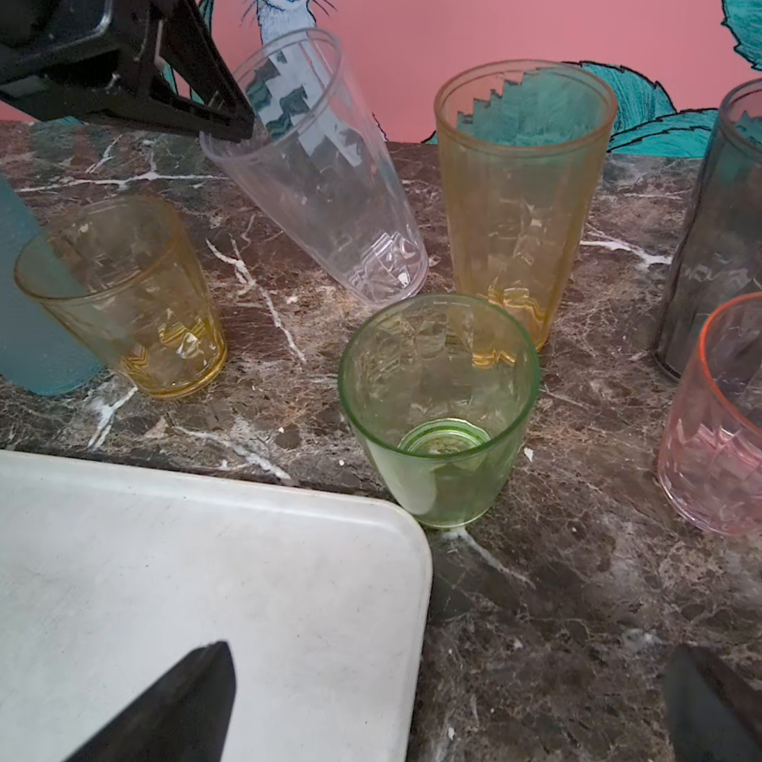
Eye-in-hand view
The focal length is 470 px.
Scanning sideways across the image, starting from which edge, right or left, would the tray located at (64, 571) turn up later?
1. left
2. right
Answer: 2.
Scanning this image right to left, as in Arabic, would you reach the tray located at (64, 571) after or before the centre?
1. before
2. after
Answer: 2.
